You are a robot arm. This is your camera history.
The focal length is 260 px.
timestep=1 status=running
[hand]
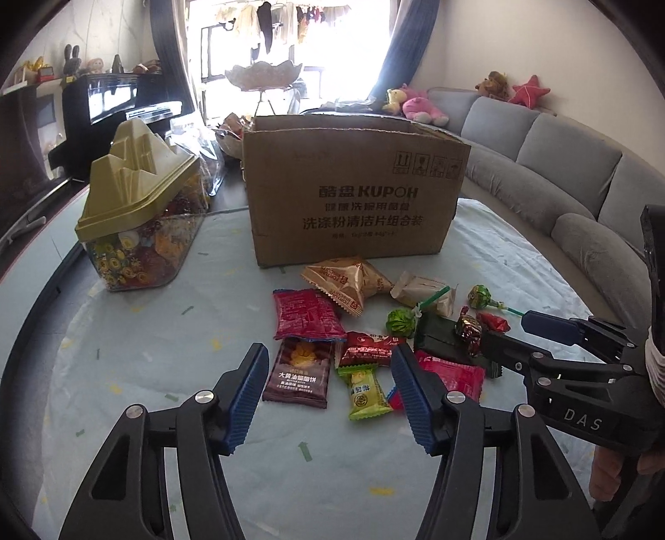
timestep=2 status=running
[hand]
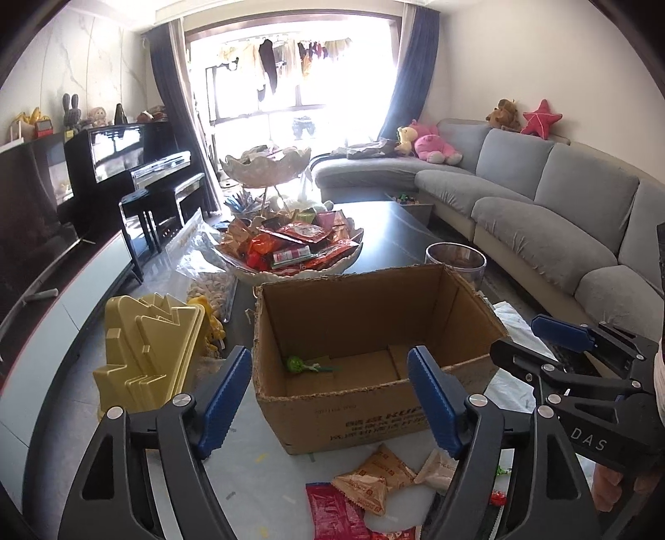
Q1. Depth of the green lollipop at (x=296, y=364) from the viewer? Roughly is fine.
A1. about 33 cm

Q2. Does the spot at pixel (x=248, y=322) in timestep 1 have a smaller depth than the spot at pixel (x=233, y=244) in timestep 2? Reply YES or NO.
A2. YES

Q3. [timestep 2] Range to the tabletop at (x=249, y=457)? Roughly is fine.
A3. about 24 cm

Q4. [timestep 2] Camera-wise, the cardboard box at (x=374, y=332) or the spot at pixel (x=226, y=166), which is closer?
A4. the cardboard box at (x=374, y=332)

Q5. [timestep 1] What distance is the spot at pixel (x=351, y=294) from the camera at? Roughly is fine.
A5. about 22 cm

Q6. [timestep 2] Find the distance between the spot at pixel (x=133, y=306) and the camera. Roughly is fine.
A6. about 22 cm

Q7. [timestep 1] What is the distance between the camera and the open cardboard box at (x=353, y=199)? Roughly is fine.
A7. about 24 cm

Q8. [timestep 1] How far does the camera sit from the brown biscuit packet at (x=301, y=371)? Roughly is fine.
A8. about 18 cm

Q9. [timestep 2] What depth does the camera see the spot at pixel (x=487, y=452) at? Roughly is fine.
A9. about 5 cm

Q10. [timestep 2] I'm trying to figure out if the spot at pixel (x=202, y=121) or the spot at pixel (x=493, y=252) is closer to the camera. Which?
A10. the spot at pixel (x=493, y=252)

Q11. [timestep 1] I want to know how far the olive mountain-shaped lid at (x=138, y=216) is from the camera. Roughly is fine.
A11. about 19 cm

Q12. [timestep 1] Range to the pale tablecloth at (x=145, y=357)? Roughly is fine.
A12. about 18 cm

